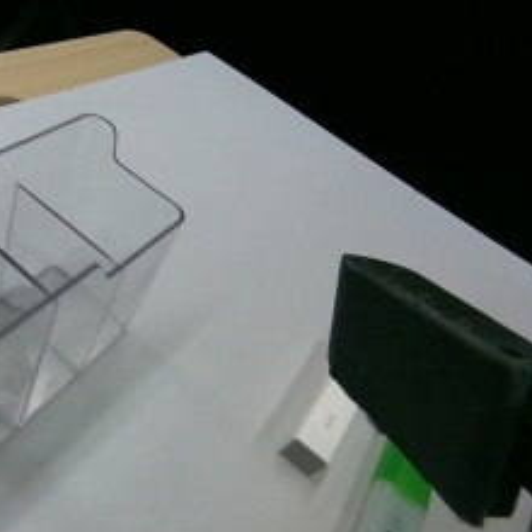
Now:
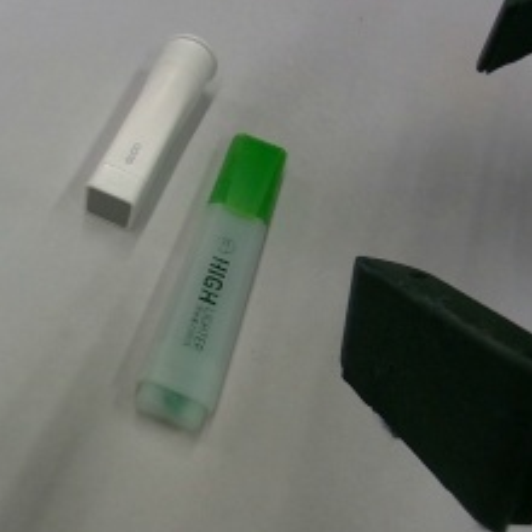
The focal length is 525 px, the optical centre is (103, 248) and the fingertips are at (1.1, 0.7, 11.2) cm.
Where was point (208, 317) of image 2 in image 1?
out of view
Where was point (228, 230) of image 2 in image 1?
[399, 511]
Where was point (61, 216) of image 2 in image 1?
[258, 450]
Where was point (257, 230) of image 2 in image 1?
[420, 516]
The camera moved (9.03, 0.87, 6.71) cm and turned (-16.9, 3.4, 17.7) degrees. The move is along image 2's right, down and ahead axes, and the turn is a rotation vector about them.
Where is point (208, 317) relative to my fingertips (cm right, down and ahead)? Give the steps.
Same point in image 1: out of view, so can't triangulate
Depth by eye ≈ 17.3 cm
Right of the camera = (x - centre x) · depth / focal length = (208 - 103) · 17.3 / 525 = 3.5 cm
Down from the camera = (y - centre y) · depth / focal length = (317 - 248) · 17.3 / 525 = 2.3 cm
Offset = (right, down, depth) - fingertips = (3.5, 2.3, 17.3) - (1.1, 0.7, 11.2) = (2.4, 1.6, 6.1) cm
Would closing now pinch that exact spot? no
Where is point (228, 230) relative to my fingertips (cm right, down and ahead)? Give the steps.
Same point in image 1: (399, 511)
Lens distortion: small
Corrected for the turn = (399, 511) rotated by (16.9, -3.4, -17.7) degrees = (377, 251)
Shift in x = 377 - 228 = 149 px
Pixels from centre = 377 - 103 = 274 px
Depth = (focal length · move right - pixels from centre · move ahead) / shift = (525 · 9.03 - 274 · 6.71) / 149 = (4740.75 - 1838.54) / 149 = 2902.21 / 149 = 19.5 cm
Right of the camera = (x - centre x) · depth / focal length = (228 - 103) · 19.5 / 525 = 4.6 cm
Down from the camera = (y - centre y) · depth / focal length = (230 - 248) · 19.5 / 525 = -0.7 cm
Offset = (right, down, depth) - fingertips = (4.6, -0.7, 19.5) - (1.1, 0.7, 11.2) = (3.5, -1.4, 8.3) cm
Would closing now pinch that exact spot? no
